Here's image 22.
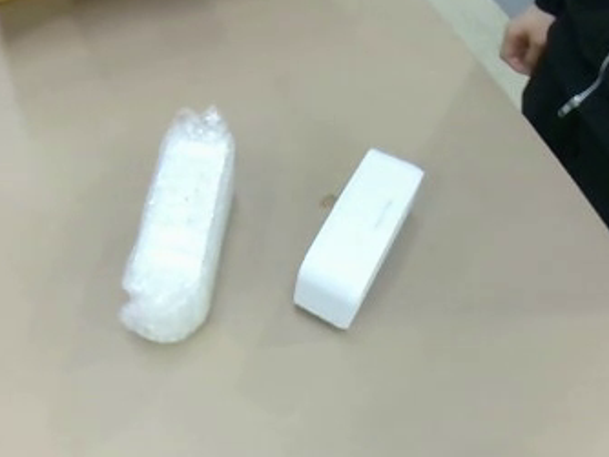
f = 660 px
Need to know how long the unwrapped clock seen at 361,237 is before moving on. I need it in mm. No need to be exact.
138
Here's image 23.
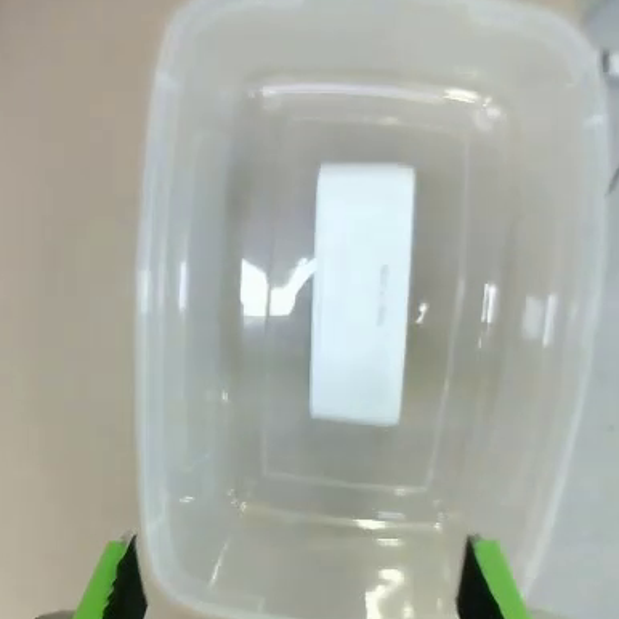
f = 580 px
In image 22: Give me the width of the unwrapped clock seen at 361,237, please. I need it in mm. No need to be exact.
50
